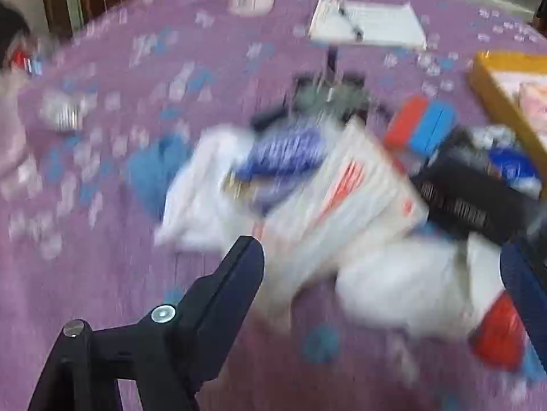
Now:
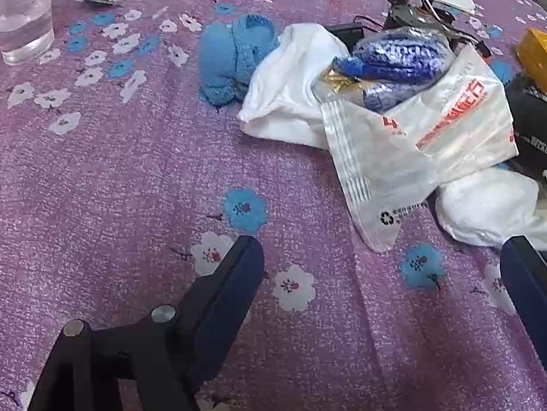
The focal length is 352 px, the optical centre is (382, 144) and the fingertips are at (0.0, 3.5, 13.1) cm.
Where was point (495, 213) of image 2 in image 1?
[387, 294]
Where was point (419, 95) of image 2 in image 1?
[302, 187]
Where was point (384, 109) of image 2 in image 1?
[272, 206]
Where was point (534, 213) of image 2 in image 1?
[443, 284]
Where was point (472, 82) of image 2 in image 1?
[351, 164]
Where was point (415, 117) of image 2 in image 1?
[297, 212]
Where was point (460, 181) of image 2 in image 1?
[361, 260]
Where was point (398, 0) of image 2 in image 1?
[302, 81]
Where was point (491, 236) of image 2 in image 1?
[383, 317]
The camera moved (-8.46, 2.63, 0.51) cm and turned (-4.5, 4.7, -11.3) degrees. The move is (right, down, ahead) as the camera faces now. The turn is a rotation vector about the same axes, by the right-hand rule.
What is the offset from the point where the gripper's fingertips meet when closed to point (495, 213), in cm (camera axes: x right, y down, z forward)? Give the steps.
Same point in image 1: (387, 294)
Lens distortion: small
Corrected for the turn = (387, 294) rotated by (4.5, -4.7, 11.3) degrees = (332, 259)
Disparity in x = 332 - 495 = -163 px
Pixels from centre = 332 - 382 = -50 px
Depth = (focal length * move right - pixels from centre * move ahead) / disparity = (352 * (-8.46) - (-50) * 0.51) / (-163) = (-2977.92 - (-25.5)) / (-163) = -2952.42 / (-163) = 18.1 cm
Right of the camera ≈ 6.1 cm
Down from the camera ≈ 3.8 cm
From the fingertips = (right, down, depth) - fingertips = (6.1, 3.8, 18.1) - (0.0, 3.5, 13.1) = (6.1, 0.3, 5.0) cm
Between the fingers? no
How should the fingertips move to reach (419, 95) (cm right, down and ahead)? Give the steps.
Same point in image 1: (302, 187)
Lens distortion: small
Corrected for the turn = (302, 187) rotated by (4.5, -4.7, 11.3) degrees = (267, 140)
Disparity in x = 267 - 419 = -152 px
Pixels from centre = 267 - 382 = -115 px
Depth = (focal length * move right - pixels from centre * move ahead) / disparity = (352 * (-8.46) - (-115) * 0.51) / (-152) = (-2977.92 - (-58.65)) / (-152) = -2919.27 / (-152) = 19.2 cm
Right of the camera = (x - centre x) * depth / focal length = (419 - 382) * 19.2 / 352 = 2.0 cm
Down from the camera = (y - centre y) * depth / focal length = (95 - 144) * 19.2 / 352 = -2.7 cm
From the fingertips = (right, down, depth) - fingertips = (2.0, -2.7, 19.2) - (0.0, 3.5, 13.1) = (2.0, -6.2, 6.1) cm
Between the fingers? no
